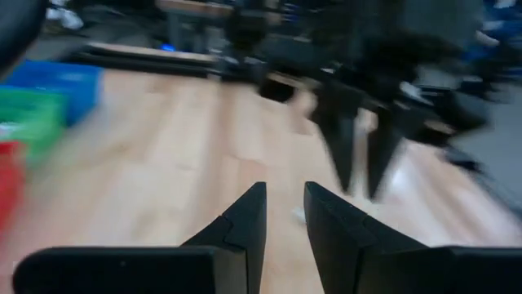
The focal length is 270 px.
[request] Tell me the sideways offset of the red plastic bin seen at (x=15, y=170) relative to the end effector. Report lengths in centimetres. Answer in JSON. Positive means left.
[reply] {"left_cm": 23.8}
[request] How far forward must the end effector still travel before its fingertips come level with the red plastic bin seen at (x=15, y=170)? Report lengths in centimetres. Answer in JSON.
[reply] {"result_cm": 12.1}
